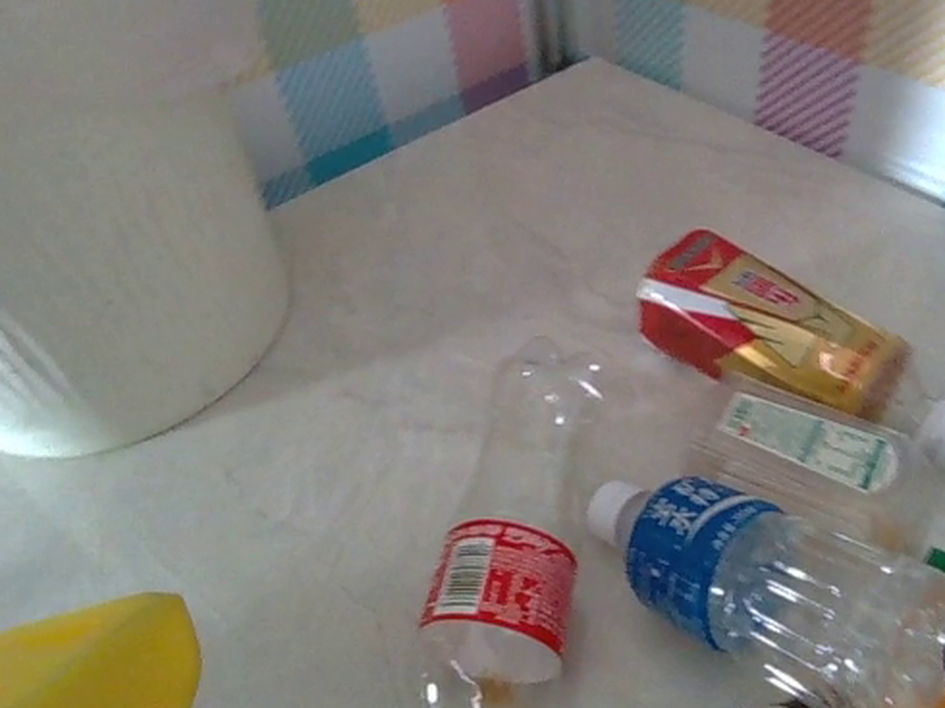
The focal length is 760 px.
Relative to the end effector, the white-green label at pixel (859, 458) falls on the right.
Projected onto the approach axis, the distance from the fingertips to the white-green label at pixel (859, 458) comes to 21.0 cm.
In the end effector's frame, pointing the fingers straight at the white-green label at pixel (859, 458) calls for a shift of 12.9 cm to the right and 12.0 cm down.
